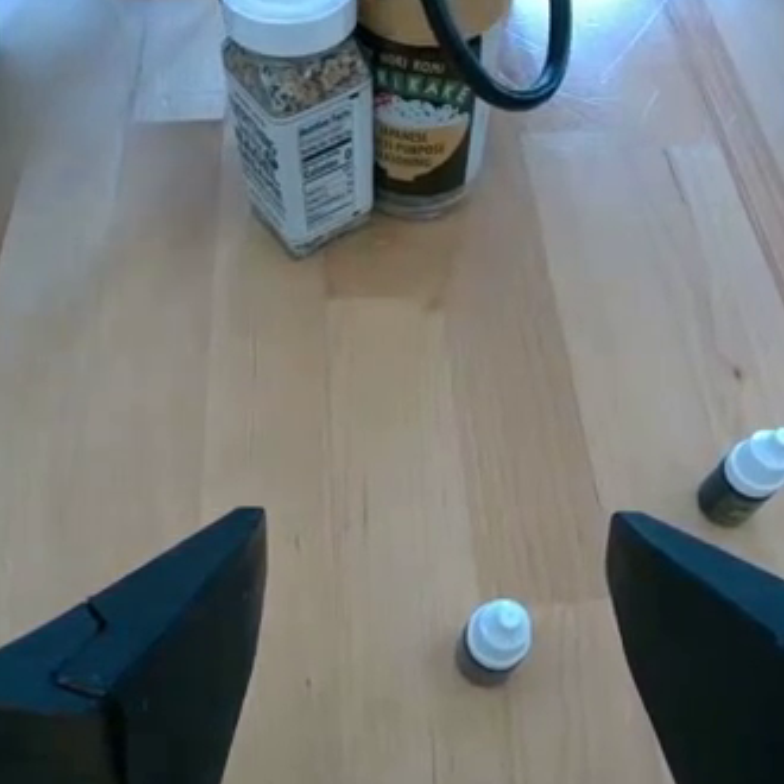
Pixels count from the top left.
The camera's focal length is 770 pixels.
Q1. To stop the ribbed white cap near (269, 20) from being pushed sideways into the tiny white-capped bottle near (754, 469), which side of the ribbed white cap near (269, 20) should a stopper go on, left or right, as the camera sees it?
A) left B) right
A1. B

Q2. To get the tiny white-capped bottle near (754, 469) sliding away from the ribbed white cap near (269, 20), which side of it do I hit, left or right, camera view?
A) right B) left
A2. B

